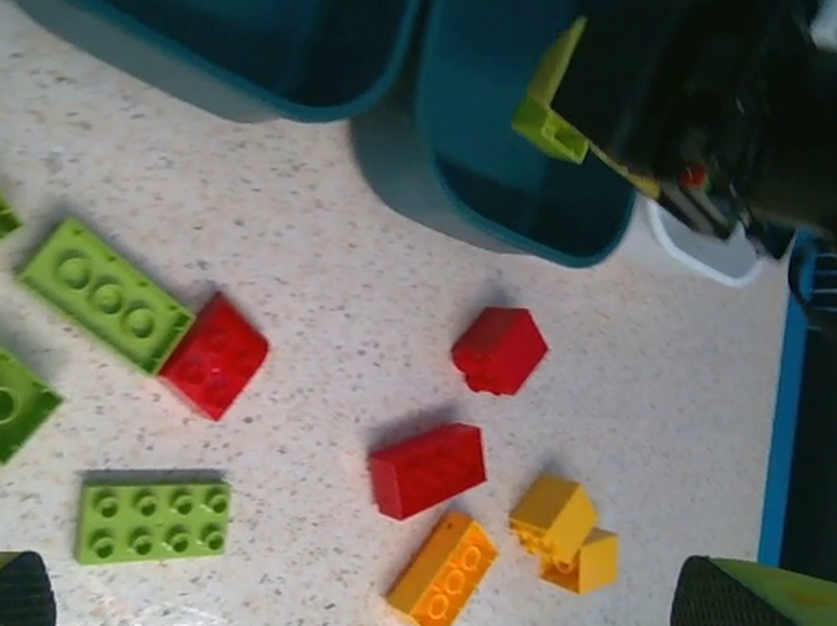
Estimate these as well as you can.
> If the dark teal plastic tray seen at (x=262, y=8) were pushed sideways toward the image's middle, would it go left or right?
right
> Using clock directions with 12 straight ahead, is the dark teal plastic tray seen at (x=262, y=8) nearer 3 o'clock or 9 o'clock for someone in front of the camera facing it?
3 o'clock
